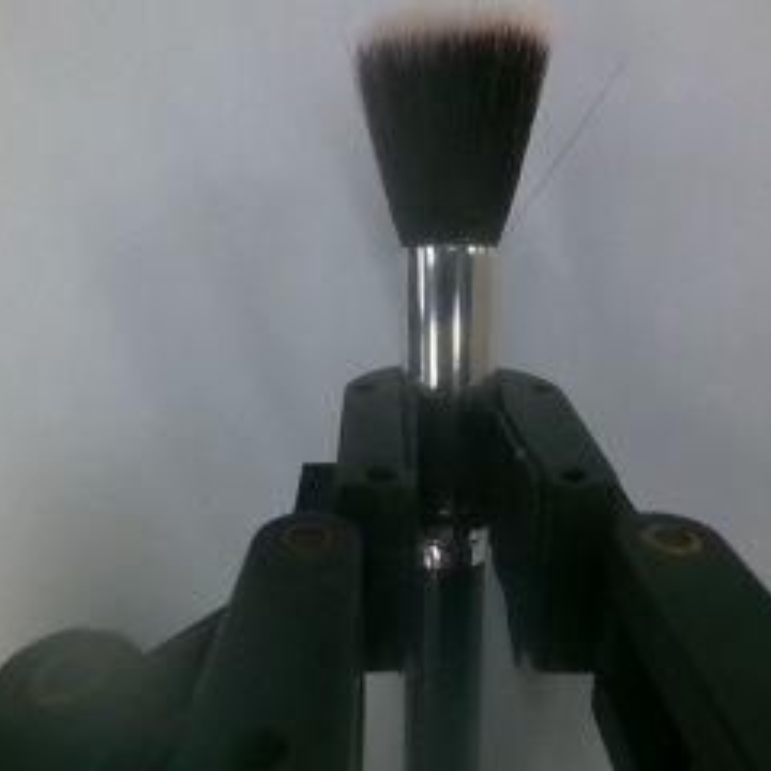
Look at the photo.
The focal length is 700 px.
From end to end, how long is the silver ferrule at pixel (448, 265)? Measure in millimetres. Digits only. 20
